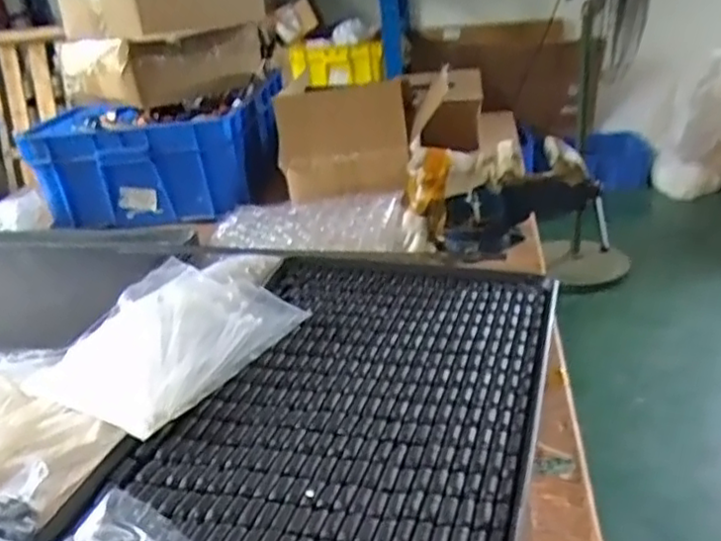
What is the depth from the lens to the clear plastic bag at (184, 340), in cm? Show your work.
Edges: (23, 387), (308, 313)
True span across the view ≈ 34.5 cm
Span in the image = √((308 - 23)² + (387 - 313)²) = 294 px
Focal length ≈ 670 px
Depth = focal length · true span / span in the image = 670 · 34.5 / 294 = 78.6 cm
